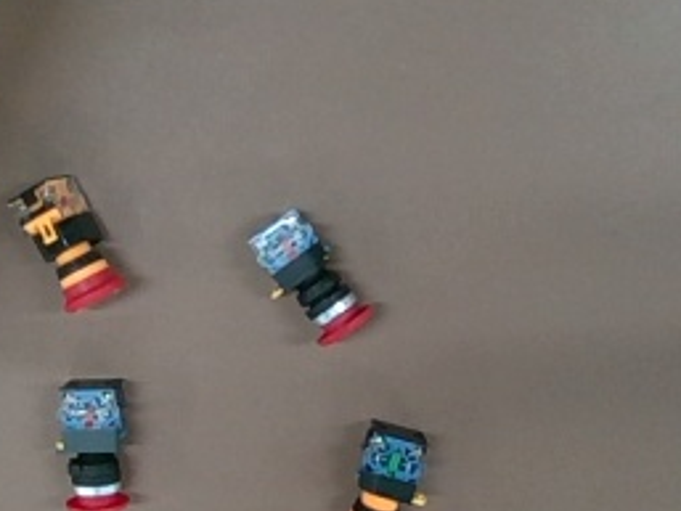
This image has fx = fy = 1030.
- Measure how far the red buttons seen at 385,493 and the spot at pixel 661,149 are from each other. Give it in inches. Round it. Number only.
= 10
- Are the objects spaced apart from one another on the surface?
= Yes, they are.
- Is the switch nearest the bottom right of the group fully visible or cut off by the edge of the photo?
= Cut off by the edge.
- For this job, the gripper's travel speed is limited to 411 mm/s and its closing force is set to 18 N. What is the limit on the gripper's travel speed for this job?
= The gripper's travel speed is limited to 411 mm/s.
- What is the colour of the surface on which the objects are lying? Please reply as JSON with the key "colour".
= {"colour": "greyish brown"}
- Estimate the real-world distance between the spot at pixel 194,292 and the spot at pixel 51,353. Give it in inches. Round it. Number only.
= 4
